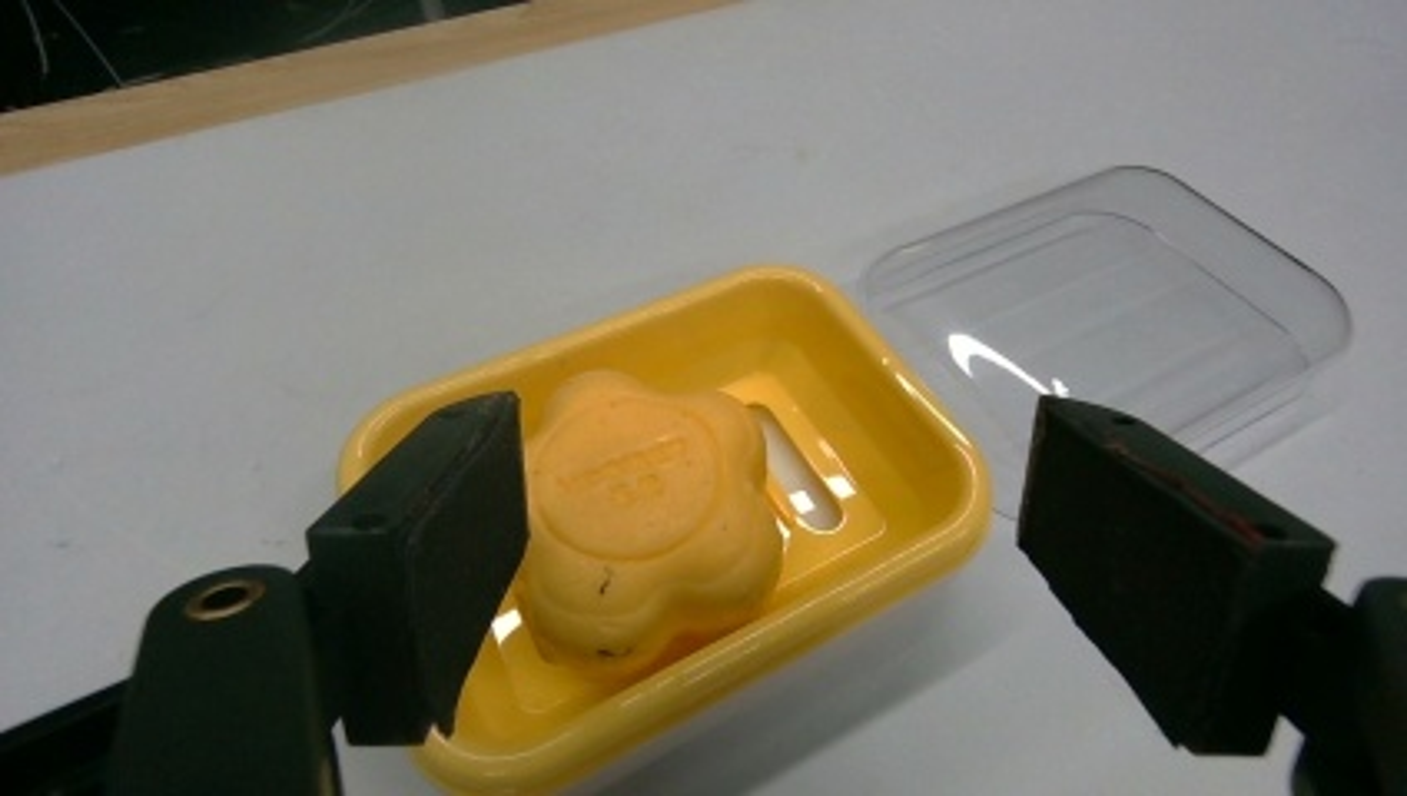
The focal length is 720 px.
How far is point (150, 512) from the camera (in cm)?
18.6
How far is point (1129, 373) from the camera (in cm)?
22.1
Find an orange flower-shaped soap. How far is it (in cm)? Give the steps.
Pixel: (645, 512)
Edges: (647, 666), (661, 392)
Apparent size = sqrt((661 - 647)^2 + (666 - 392)^2) = 274 px
Physical size: about 5.5 cm
Distance from the camera = focal length * physical size / apparent size = 720 * 5.5 / 274 = 14.5 cm
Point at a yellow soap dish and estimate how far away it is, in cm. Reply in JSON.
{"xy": [930, 482], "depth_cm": 16.7}
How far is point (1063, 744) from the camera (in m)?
0.157
